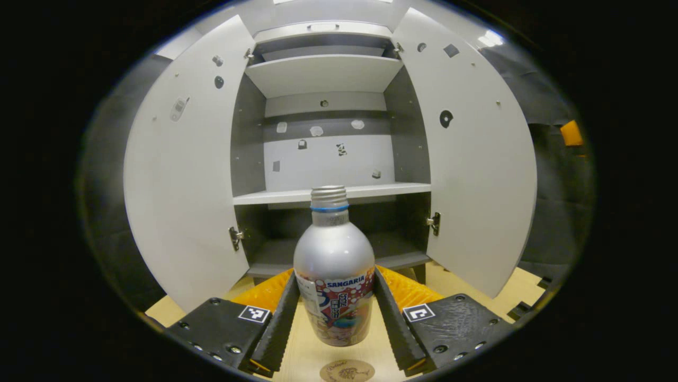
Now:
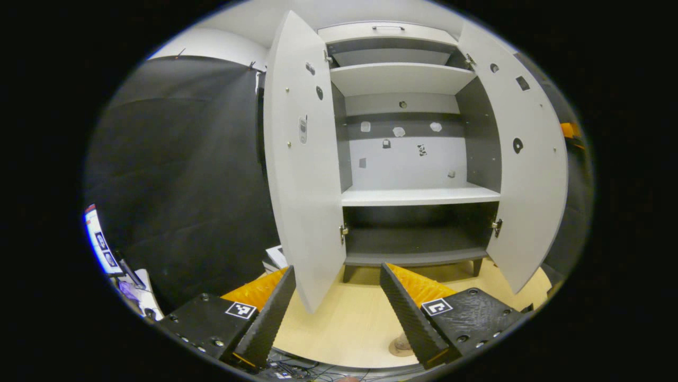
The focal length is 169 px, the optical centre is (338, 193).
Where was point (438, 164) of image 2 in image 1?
[361, 164]
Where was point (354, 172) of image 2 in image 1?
[267, 176]
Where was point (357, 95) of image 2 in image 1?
[279, 96]
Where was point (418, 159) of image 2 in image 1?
[338, 160]
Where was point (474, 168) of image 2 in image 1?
[400, 165]
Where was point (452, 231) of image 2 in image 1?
[383, 235]
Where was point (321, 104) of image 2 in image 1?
[218, 92]
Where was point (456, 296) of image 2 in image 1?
on the gripper
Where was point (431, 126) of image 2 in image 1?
[352, 124]
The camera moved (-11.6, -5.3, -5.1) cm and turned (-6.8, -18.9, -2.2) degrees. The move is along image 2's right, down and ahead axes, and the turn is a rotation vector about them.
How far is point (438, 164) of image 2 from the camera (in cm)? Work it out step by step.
Same point in image 1: (361, 164)
Lens distortion: too large to triangulate
Estimated depth: about 57.6 cm
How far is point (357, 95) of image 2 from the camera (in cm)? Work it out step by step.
Same point in image 1: (279, 96)
Lens distortion: too large to triangulate
Estimated depth: about 59.1 cm
